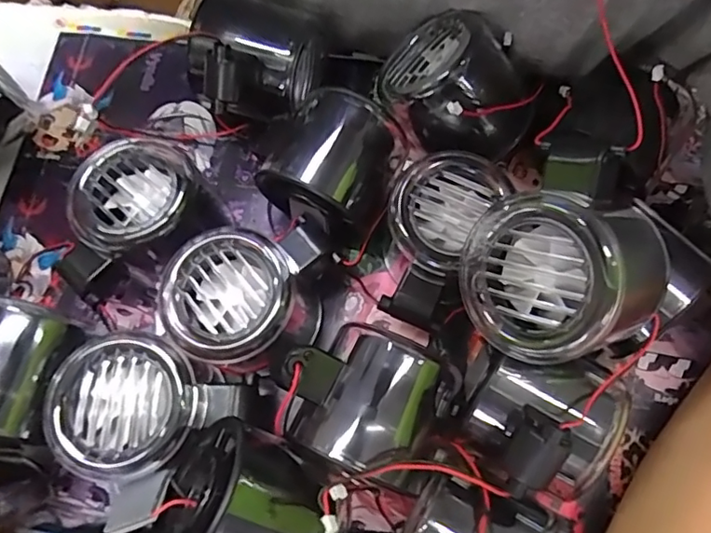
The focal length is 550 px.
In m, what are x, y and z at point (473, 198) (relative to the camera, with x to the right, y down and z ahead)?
(0.053, -0.030, 0.240)

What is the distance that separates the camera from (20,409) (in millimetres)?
233

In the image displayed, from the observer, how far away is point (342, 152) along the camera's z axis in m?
0.253

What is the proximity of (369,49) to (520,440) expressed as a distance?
22.3 centimetres

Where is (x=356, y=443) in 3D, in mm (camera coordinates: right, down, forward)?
(1, 68, 212)

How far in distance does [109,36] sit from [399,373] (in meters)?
0.266

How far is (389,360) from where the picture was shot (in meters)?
0.223

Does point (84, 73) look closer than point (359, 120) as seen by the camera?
No

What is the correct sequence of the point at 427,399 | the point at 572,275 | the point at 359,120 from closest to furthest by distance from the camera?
the point at 572,275, the point at 427,399, the point at 359,120

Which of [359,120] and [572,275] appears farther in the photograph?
[359,120]

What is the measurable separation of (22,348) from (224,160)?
13.2 centimetres

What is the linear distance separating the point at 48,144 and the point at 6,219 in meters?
0.046

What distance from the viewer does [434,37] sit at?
0.827 feet

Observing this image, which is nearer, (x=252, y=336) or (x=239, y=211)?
(x=252, y=336)

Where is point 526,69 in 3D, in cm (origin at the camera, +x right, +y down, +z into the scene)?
(8.5, -9.8, 26.6)

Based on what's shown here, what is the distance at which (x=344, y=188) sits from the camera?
25.0 cm

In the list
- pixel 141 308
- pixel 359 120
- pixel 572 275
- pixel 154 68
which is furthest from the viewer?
pixel 154 68

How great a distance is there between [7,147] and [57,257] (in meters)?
0.070

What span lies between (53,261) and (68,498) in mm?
117

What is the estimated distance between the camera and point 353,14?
0.274 meters

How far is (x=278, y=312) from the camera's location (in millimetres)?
222

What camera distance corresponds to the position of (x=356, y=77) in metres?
0.310

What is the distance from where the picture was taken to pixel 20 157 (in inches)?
12.24
